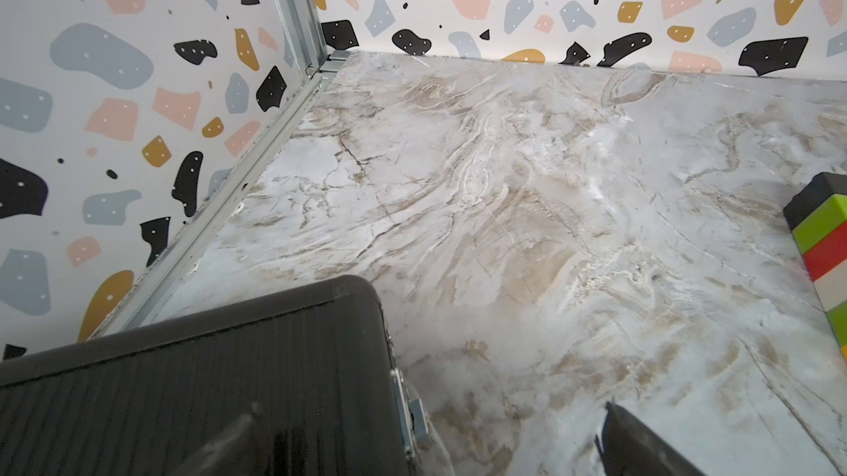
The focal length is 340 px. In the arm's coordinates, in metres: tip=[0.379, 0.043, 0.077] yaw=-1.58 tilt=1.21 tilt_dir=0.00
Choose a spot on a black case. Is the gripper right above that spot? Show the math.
Black case: pixel (142, 390)
Spot straight below the gripper: (436, 474)
Gap right in the picture ≈ -0.098 m
Gap up in the picture ≈ 0.013 m
Picture right, in the arm's axes = (cos(yaw), sin(yaw)) = (cos(-1.58), sin(-1.58)) = (-0.009, -1.000)
Picture up, in the arm's axes = (-sin(yaw), cos(yaw)) = (1.000, -0.009)
Move = gap right × picture right + gap up × picture up = -0.098 × (-0.009, -1.000) + 0.013 × (1.000, -0.009) = (0.014, 0.098) m
Target = tip + move = (0.379, 0.043) + (0.014, 0.098) = (0.393, 0.141) m
Distance to move = √(0.014² + 0.098²) = 0.099 m
Lined up (within 0.02 m)? 0.099 ≥ 0.02, so no
